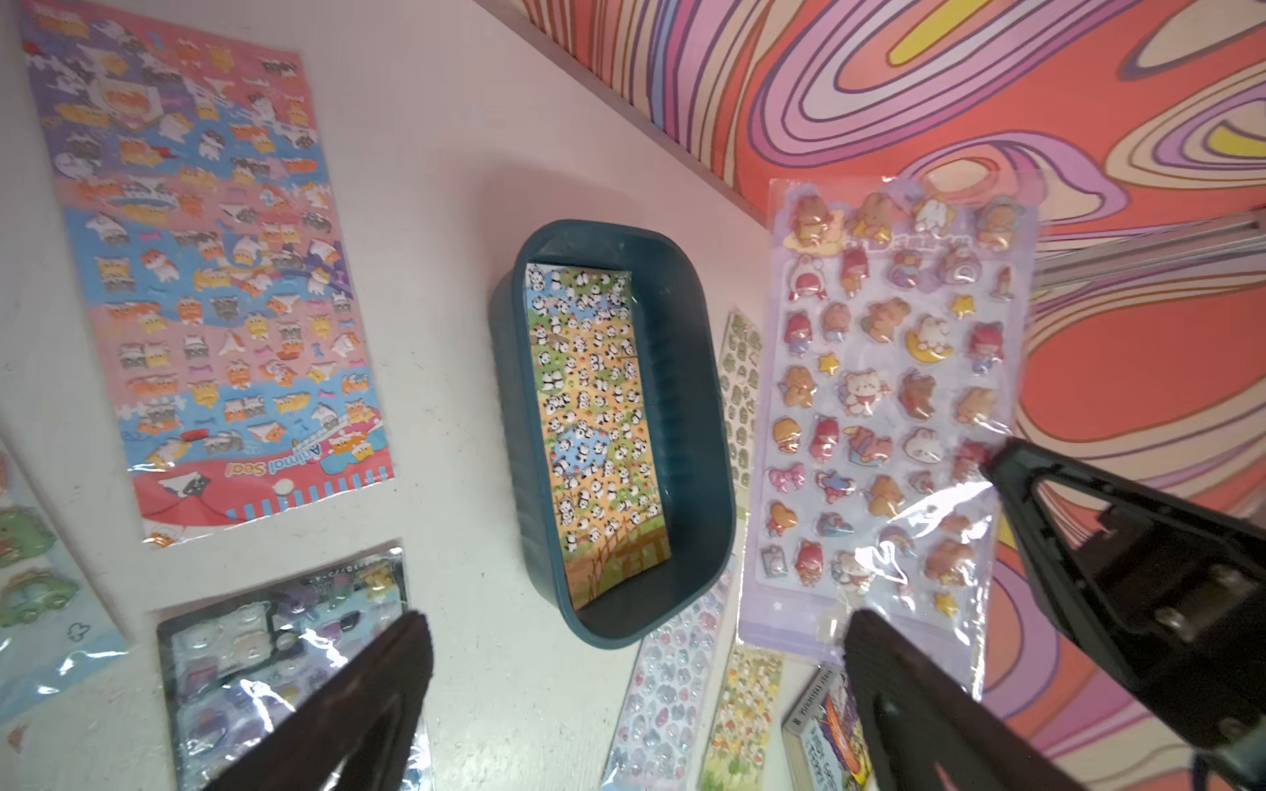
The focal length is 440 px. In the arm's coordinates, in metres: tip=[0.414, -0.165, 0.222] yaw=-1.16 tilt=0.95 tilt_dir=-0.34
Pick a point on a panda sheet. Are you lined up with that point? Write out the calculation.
Panda sheet: pixel (595, 423)
Spot straight below the gripper: (378, 537)
Offset right in the image ~ 0.141 m
Offset up in the image ~ 0.065 m
Image right, in the arm's axes = (cos(yaw), sin(yaw)) = (cos(-1.16), sin(-1.16)) = (0.399, -0.917)
Image up, in the arm's axes = (-sin(yaw), cos(yaw)) = (0.917, 0.399)
Move = offset right * image right + offset up * image up = 0.141 * (0.399, -0.917) + 0.065 * (0.917, 0.399) = (0.116, -0.103) m
Goal = tip + move = (0.414, -0.165) + (0.116, -0.103) = (0.530, -0.268) m
Length of the move = sqrt(0.116**2 + (-0.103)**2) = 0.155 m
Lined up (within 0.02 m)? 0.155 >= 0.02, so no
